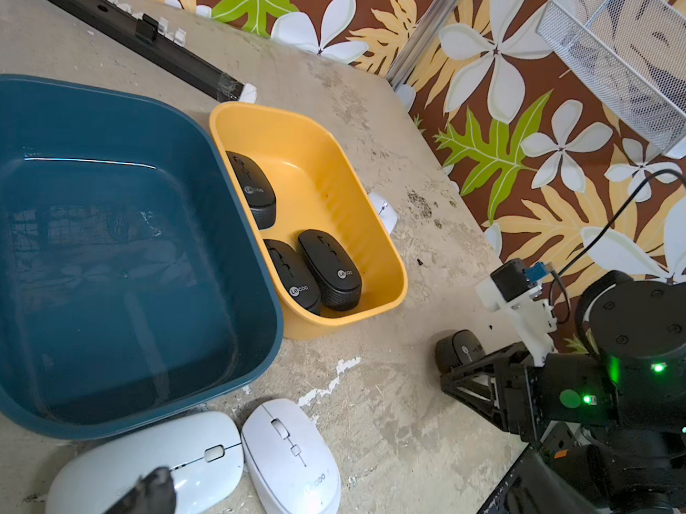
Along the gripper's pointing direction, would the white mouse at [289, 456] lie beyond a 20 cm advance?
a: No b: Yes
a
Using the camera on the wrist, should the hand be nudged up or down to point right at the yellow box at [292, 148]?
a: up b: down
a
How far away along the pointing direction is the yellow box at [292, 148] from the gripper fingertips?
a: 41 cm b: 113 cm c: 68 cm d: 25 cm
a
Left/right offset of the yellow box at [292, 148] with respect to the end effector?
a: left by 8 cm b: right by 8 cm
a
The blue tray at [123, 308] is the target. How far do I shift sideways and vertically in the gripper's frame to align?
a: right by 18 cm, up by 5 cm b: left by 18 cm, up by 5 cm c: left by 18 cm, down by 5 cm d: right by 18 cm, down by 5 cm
c
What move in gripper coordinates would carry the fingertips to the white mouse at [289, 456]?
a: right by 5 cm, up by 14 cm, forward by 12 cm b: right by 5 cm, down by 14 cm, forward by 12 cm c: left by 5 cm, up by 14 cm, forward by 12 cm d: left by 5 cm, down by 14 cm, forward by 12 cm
d
